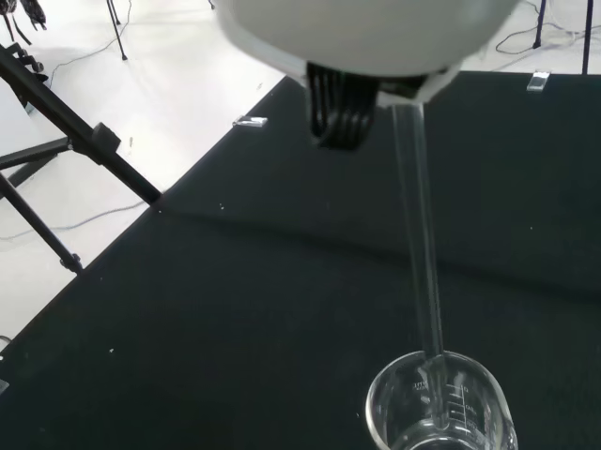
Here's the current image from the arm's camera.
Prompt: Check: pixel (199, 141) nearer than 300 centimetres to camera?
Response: yes

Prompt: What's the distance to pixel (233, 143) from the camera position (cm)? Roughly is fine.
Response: Pixel (233, 143) sits about 71 centimetres away.

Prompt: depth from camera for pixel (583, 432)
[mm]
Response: Maybe 352 millimetres.

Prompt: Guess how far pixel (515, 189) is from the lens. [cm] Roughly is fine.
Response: I'd estimate 53 centimetres.

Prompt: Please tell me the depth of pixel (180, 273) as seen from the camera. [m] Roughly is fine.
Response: 0.55 metres.

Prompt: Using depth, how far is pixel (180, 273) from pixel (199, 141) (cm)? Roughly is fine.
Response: Straight line: 169 centimetres.

